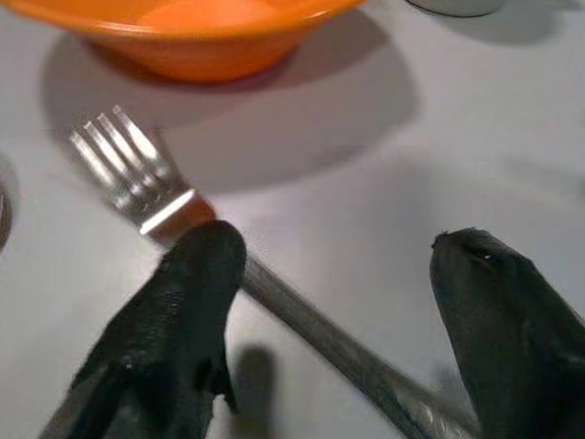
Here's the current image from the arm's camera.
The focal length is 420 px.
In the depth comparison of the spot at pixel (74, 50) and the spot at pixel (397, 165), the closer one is the spot at pixel (397, 165).
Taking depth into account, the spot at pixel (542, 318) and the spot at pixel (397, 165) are 5 in apart.
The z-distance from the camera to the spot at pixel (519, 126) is 7 in.
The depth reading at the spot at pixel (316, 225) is 6 in.
